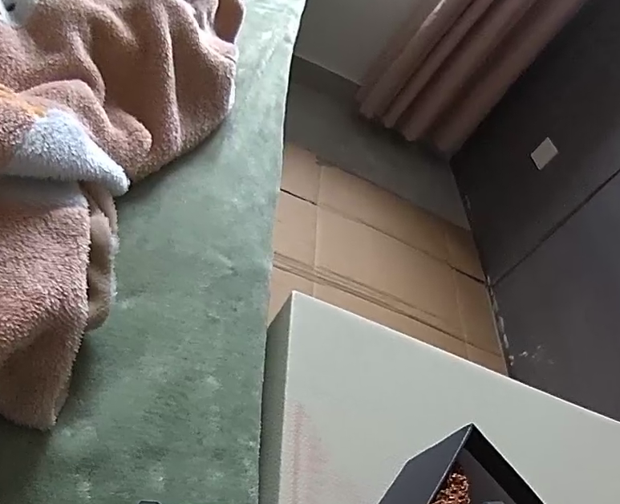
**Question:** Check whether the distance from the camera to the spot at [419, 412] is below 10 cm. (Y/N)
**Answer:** N.

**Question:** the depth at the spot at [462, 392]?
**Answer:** 35.1 cm.

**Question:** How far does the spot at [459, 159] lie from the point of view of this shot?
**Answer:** 184.8 cm.

